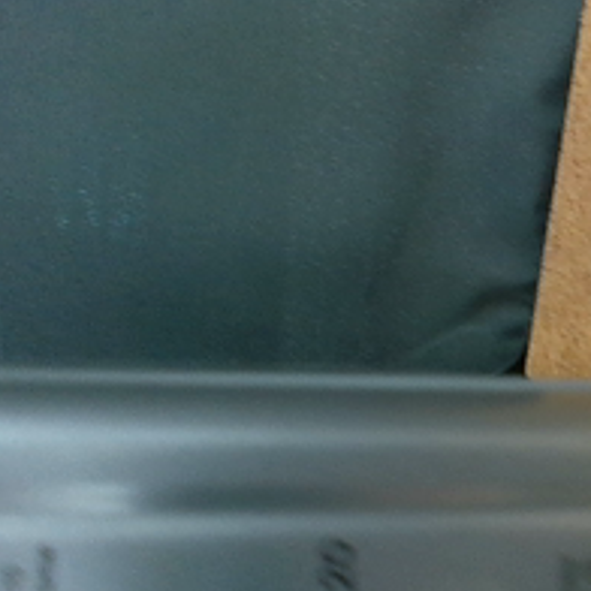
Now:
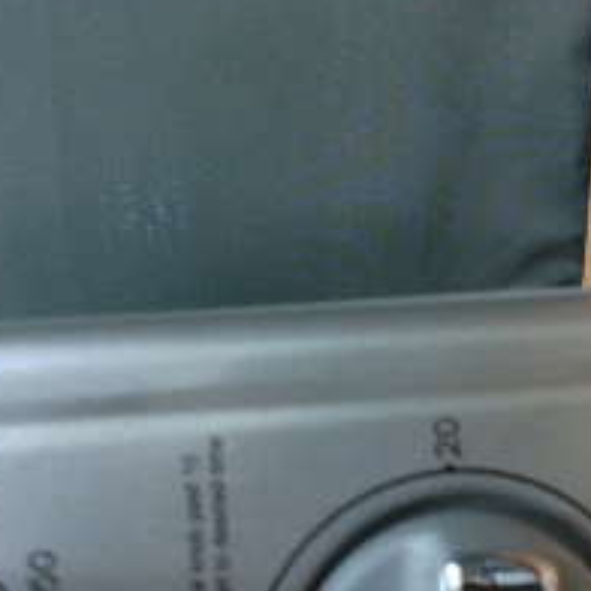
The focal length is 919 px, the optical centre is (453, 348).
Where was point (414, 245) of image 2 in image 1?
[360, 275]
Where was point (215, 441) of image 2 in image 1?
[47, 552]
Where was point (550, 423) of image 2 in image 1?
[462, 555]
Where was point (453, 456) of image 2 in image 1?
[345, 589]
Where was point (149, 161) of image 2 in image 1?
[84, 161]
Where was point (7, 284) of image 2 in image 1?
out of view
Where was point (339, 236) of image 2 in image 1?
[281, 259]
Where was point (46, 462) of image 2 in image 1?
out of view
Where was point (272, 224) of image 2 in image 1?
[211, 240]
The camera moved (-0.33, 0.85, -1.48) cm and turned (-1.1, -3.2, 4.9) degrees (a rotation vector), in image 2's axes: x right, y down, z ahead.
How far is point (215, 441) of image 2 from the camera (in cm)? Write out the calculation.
Same point in image 1: (47, 552)
Lens distortion: small
Corrected for the turn = (47, 552) rotated by (1.1, 3.2, -4.9) degrees = (126, 560)
Parallax in y = 560 − 441 = 119 px
Pixels from centre = 560 − 348 = 212 px
Depth = (focal length × move down − pixels from centre × move ahead) / parallax = (919 × 0.85 − 212 × (-1.48)) / 119 = (781.15 − (-313.76)) / 119 = 1094.91 / 119 = 9.2 cm
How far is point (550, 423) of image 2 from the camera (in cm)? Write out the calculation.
Same point in image 1: (462, 555)
Lens distortion: small
Corrected for the turn = (462, 555) rotated by (1.1, 3.2, -4.9) degrees = (530, 533)
Parallax in y = 533 − 423 = 110 px
Pixels from centre = 533 − 348 = 185 px
Depth = (focal length × move down − pixels from centre × move ahead) / parallax = (919 × 0.85 − 185 × (-1.48)) / 110 = (781.15 − (-273.8)) / 110 = 1054.95 / 110 = 9.6 cm
